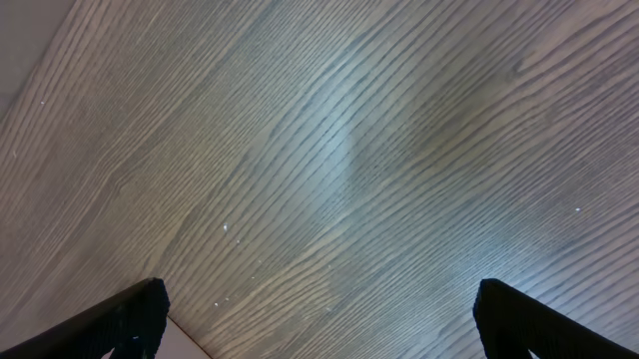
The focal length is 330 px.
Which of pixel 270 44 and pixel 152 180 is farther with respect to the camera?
pixel 152 180

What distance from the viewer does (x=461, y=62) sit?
293mm

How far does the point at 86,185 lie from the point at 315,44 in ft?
1.090

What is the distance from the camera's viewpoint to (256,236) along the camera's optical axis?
1.215 ft

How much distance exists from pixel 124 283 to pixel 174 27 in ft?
1.071

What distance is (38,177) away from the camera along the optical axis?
1.364ft

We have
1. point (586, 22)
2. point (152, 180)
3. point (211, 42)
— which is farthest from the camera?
point (152, 180)

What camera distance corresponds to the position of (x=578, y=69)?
0.905 ft

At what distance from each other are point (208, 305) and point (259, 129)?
9.14 inches

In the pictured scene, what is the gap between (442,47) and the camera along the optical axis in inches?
11.55

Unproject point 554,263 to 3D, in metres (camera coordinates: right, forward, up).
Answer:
(0.231, 0.312, -0.083)

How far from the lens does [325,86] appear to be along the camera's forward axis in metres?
0.321

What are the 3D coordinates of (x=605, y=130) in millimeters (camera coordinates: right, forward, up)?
(253, 281, 42)

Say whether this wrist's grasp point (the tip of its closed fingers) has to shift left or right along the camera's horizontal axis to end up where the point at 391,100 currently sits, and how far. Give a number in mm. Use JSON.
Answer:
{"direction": "right", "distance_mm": 73}

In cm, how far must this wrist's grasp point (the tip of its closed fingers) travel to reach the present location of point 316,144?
25.0

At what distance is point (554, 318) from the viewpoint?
0.067m

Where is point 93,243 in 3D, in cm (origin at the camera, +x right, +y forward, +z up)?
(-29.2, 42.0, -8.6)

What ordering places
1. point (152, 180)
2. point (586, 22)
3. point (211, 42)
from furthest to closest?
point (152, 180), point (211, 42), point (586, 22)

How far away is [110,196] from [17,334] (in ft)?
0.971

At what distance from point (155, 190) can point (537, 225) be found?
1.354 feet

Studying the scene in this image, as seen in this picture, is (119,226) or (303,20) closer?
(303,20)

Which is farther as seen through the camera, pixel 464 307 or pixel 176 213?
pixel 176 213

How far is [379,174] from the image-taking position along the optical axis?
328 mm

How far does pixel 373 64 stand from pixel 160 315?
279mm

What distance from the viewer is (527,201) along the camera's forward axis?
0.305m

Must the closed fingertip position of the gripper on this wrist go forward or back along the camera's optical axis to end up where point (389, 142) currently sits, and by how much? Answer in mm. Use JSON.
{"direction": "forward", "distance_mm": 225}

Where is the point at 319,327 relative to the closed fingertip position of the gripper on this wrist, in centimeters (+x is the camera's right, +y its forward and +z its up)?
(0.3, 28.3, -14.0)
